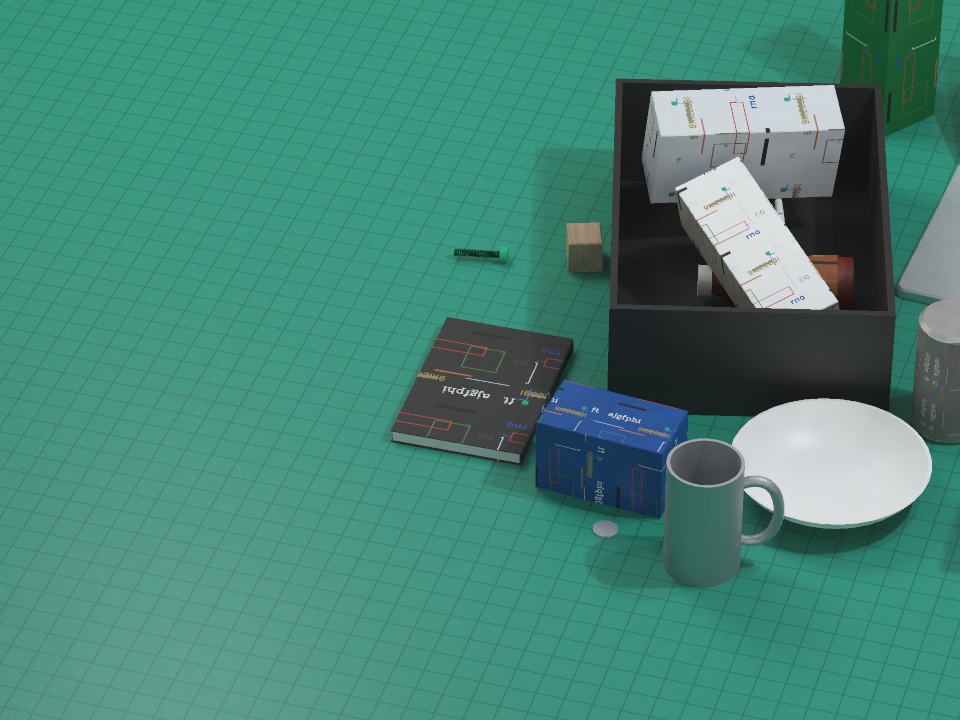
Operator: Camera-to-bolt near column 485, row 253 range?
Robot: about 4.10 m
Operator: What's the camera's distance to the bowl near column 834, row 461?
Robot: about 3.85 m
Operator: Next, the distance between the block near column 584, row 247 and the box near column 747, row 129.
Robot: about 0.20 m
